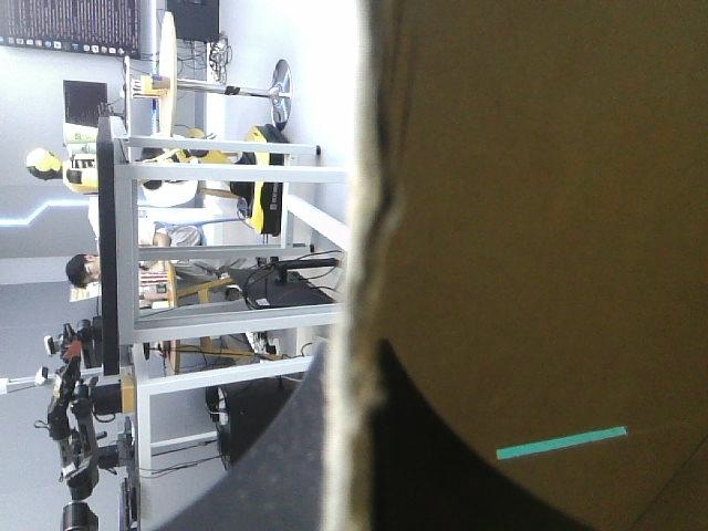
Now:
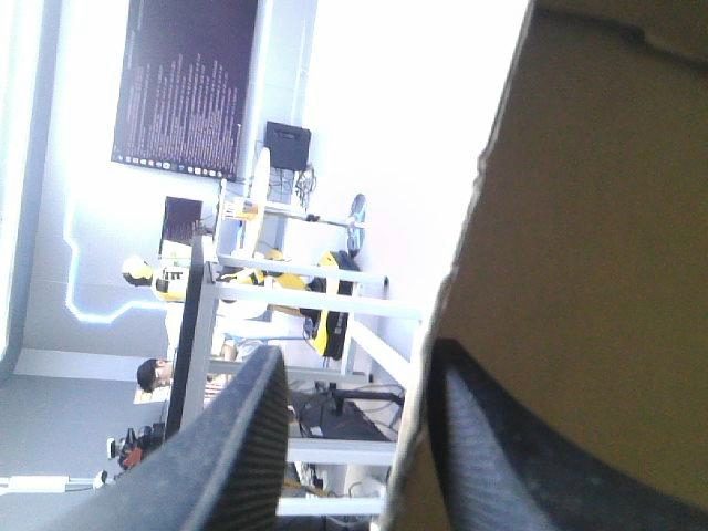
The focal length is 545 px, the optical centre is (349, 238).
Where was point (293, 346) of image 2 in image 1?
[230, 227]
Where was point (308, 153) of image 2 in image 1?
[218, 19]
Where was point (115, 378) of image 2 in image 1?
[45, 280]
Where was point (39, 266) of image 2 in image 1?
out of view
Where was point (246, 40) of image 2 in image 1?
out of view
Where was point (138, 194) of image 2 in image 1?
[30, 78]
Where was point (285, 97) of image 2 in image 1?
out of view
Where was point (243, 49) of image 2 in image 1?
out of view
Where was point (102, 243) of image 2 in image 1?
out of view
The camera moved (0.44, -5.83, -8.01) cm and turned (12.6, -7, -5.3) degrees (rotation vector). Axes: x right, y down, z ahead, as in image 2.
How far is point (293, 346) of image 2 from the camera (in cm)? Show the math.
Match in image 1: (230, 227)
Lens distortion: small
Corrected for the turn = (230, 227) rotated by (-12.6, 7, 5.3) degrees = (293, 339)
Disparity in y = 339 − 346 = -7 px, too small to triangulate
Estimated depth ≈ 448.9 cm
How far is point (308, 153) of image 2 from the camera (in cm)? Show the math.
Match in image 1: (218, 19)
Lens distortion: small
Corrected for the turn = (218, 19) rotated by (-12.6, 7, 5.3) degrees = (306, 144)
Disparity in y = 144 − 153 = -9 px, too small to triangulate
Estimated depth ≈ 502.6 cm
